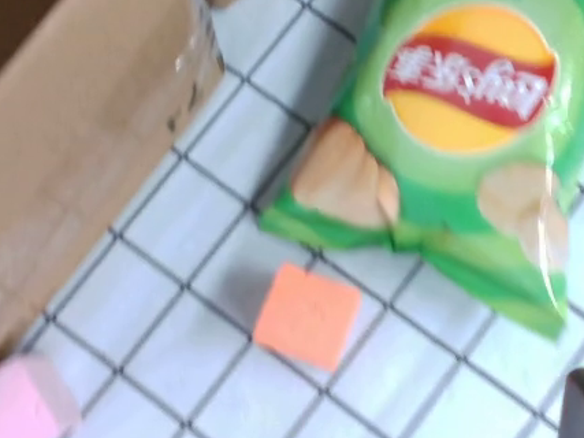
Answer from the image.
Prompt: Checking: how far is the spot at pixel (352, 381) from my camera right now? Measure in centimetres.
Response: 37.2 cm

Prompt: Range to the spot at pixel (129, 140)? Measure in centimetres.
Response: 35.2 cm

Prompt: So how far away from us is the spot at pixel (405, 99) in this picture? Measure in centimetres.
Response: 34.6 cm

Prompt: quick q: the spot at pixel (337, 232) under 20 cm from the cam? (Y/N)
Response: N

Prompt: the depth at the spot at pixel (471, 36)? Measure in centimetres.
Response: 34.1 cm

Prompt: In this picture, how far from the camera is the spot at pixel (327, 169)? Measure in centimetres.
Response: 36.1 cm

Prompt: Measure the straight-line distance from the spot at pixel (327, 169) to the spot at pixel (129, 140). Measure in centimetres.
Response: 8.6 cm

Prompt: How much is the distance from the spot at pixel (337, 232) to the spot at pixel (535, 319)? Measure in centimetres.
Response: 9.3 cm

